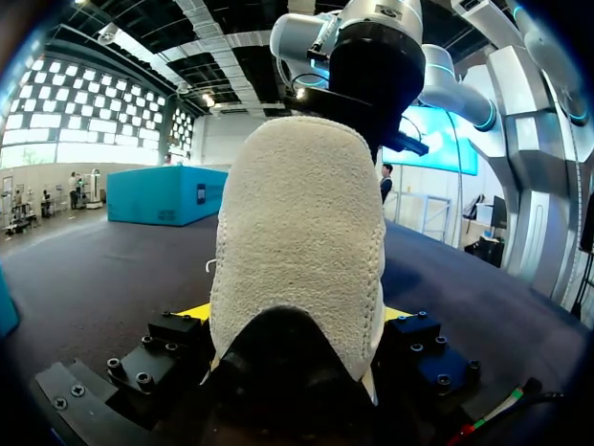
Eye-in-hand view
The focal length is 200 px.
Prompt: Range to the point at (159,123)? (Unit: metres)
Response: 4.97

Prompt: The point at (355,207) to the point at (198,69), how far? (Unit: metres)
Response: 6.27

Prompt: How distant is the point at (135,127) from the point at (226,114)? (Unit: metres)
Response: 3.50

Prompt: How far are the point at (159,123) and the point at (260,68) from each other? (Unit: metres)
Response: 3.76

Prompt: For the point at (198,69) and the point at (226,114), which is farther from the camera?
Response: point at (226,114)

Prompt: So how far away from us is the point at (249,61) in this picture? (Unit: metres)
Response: 3.90

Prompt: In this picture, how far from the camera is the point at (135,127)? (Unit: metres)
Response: 4.02

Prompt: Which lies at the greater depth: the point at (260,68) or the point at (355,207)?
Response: point at (260,68)

